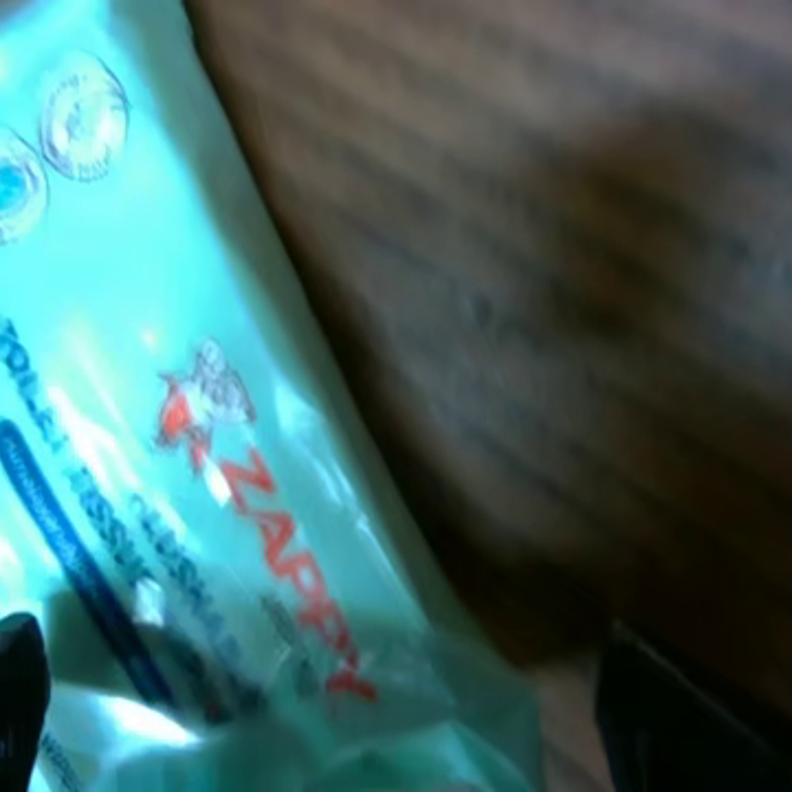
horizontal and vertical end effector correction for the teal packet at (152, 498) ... Left: 2.0 cm and up: 2.2 cm.
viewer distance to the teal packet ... 8.9 cm.
